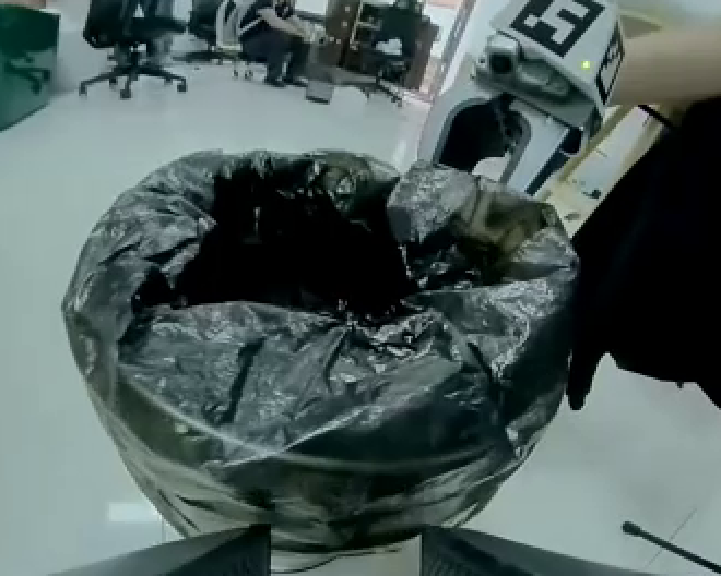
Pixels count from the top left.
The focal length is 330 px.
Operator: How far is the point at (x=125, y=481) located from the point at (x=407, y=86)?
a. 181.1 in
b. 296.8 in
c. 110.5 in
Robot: a.
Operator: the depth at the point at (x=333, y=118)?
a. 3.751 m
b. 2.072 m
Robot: b.
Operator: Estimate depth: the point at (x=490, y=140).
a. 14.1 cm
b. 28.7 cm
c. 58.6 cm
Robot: b.
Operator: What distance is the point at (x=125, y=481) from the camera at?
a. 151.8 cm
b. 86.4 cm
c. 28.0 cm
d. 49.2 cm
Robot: c.
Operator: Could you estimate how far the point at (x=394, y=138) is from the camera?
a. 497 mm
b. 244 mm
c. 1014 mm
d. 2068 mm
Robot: d.
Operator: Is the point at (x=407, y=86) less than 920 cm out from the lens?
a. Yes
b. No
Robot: a.
